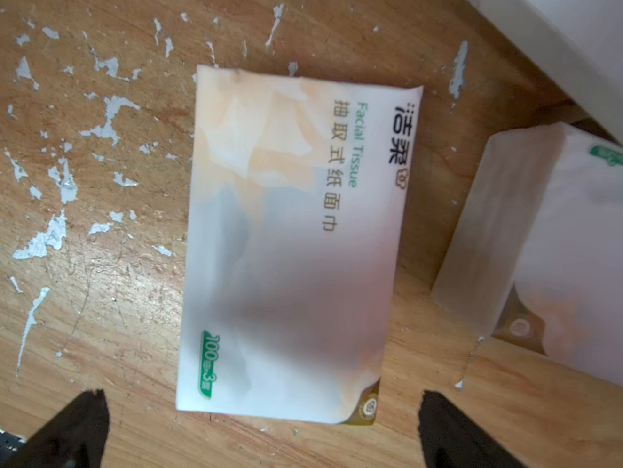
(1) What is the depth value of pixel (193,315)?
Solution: From where the picture was taken, pixel (193,315) is about 5.0 inches away.
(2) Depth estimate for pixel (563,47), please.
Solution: From where the picture was taken, pixel (563,47) is about 5.0 inches away.
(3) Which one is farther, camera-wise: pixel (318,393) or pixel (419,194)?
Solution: Looking at pixel (318,393) and pixel (419,194), the one further back is pixel (419,194).
